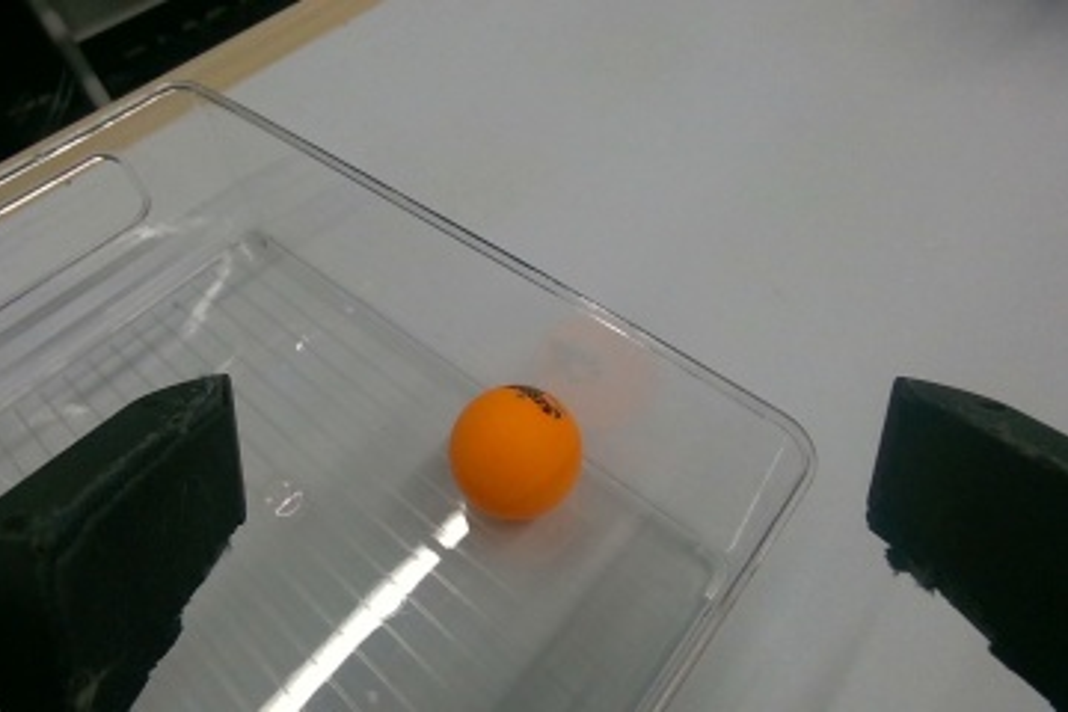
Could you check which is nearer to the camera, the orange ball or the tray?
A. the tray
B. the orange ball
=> B
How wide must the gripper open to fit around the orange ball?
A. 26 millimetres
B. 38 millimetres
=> B
